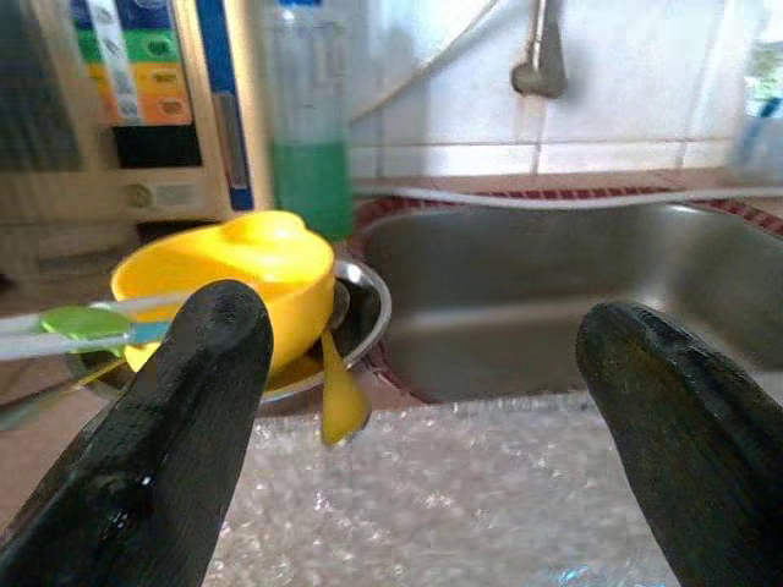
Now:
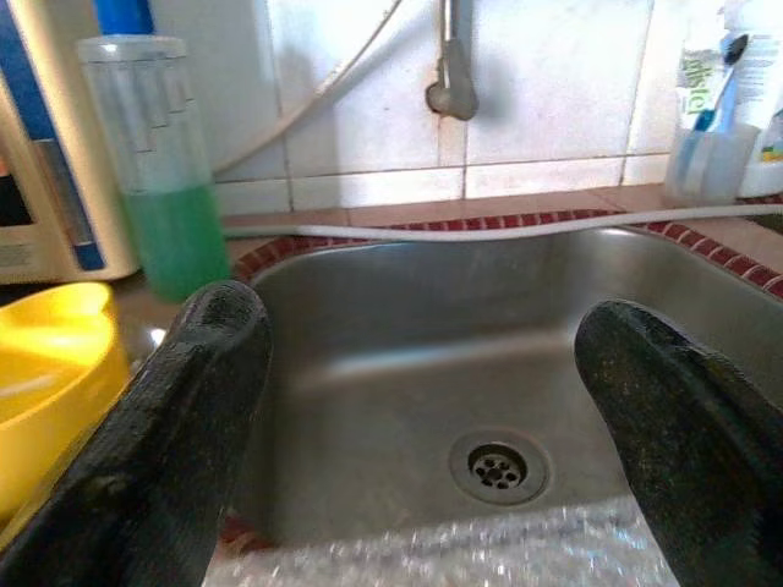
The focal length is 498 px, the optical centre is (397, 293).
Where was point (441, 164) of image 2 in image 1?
[518, 140]
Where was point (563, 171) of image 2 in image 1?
[627, 153]
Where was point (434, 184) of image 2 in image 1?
[511, 158]
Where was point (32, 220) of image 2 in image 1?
[202, 163]
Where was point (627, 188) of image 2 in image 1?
[686, 171]
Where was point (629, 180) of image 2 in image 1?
[688, 163]
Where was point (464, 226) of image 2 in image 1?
[542, 196]
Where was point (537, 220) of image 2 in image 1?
[607, 194]
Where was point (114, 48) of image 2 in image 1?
[293, 16]
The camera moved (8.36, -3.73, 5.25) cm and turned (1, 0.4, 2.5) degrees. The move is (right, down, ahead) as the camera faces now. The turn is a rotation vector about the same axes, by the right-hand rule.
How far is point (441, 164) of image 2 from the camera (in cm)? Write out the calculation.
Same point in image 1: (518, 140)
Lens distortion: small
With the camera's turn undone = (518, 140) rotated by (-1, -0.4, -2.5) degrees = (507, 145)
Disparity in x = 507 - 441 = 66 px
Pixels from centre = 507 - 397 = 110 px
Depth = (focal length · move right - pixels from centre · move ahead) / disparity = (498 · 8.36 - 110 · 5.25) / 66 = (4163.28 - 577.5) / 66 = 3585.78 / 66 = 54.3 cm
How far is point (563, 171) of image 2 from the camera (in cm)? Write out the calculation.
Same point in image 1: (627, 153)
Lens distortion: small
With the camera's turn undone = (627, 153) rotated by (-1, -0.4, -2.5) degrees = (616, 153)
Disparity in x = 616 - 563 = 53 px
Pixels from centre = 616 - 397 = 219 px
Depth = (focal length · move right - pixels from centre · move ahead) / disparity = (498 · 8.36 - 219 · 5.25) / 53 = (4163.28 - 1149.75) / 53 = 3013.53 / 53 = 56.9 cm
